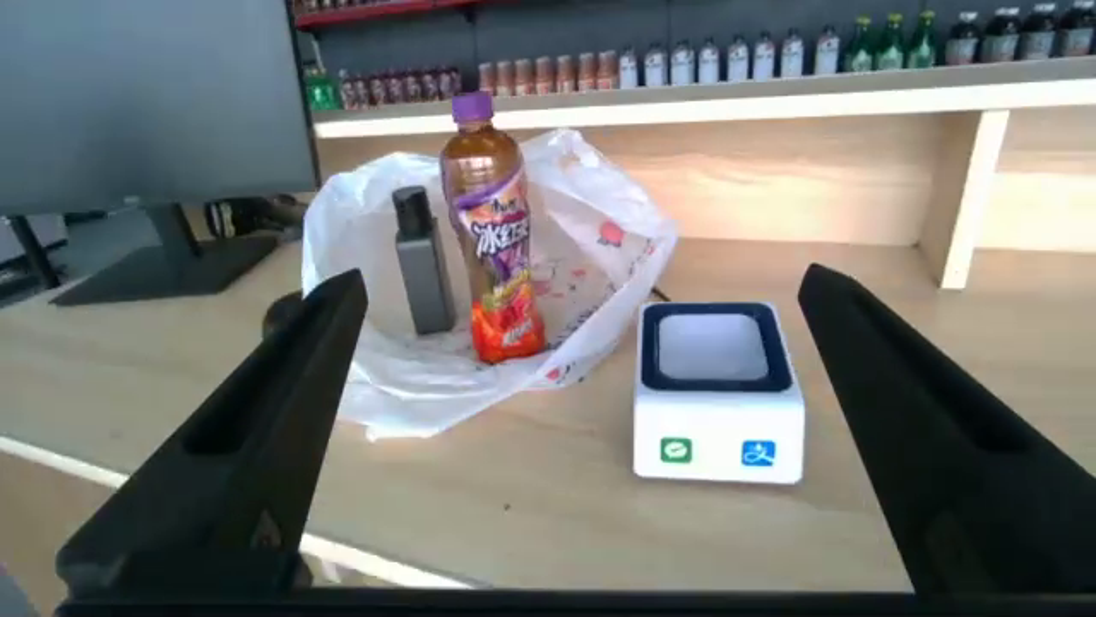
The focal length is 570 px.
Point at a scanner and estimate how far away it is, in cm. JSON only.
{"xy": [716, 408], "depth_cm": 32.9}
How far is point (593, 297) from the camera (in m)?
0.582
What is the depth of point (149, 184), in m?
0.732
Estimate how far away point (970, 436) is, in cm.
8.0
